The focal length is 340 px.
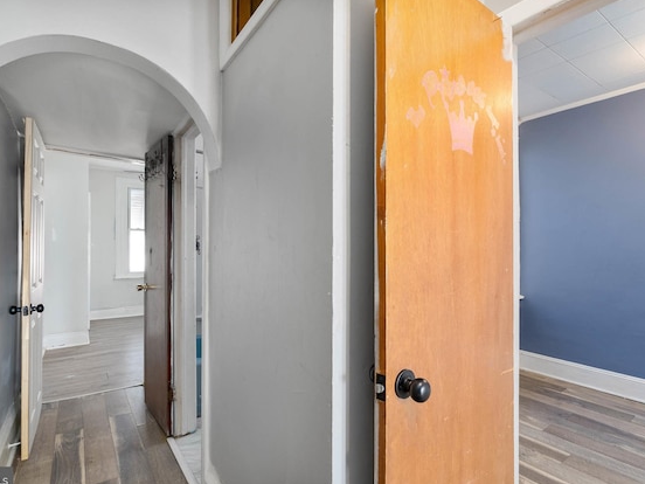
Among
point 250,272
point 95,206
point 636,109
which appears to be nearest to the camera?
point 250,272

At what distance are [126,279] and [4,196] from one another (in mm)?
4267

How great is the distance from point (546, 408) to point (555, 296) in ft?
3.53

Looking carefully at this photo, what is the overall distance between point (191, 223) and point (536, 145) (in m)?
3.34

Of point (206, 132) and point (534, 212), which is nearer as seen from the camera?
point (206, 132)

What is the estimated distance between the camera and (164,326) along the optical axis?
7.91 feet

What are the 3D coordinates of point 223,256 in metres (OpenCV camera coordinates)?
(-0.47, 0.07, 1.60)

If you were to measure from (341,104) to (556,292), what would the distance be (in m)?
3.36

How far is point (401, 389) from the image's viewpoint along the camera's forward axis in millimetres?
845

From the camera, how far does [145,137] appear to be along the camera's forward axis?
9.04 ft

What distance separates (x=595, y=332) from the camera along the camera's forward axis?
316cm

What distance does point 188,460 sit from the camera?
2.10 m

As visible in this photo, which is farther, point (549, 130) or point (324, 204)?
point (549, 130)

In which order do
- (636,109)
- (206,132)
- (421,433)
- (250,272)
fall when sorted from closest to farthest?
(421,433) < (250,272) < (206,132) < (636,109)

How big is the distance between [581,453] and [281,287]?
235cm

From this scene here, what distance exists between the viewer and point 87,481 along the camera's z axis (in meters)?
1.86

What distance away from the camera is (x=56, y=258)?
4.19 m

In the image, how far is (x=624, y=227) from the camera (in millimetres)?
2991

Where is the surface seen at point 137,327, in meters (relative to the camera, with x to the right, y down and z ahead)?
(-2.84, 1.31, 5.13)

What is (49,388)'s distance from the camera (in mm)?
2996

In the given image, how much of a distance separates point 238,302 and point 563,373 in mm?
3368

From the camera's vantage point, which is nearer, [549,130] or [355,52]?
[355,52]

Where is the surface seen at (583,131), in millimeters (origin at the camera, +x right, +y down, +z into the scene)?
(2328, -989, 3212)
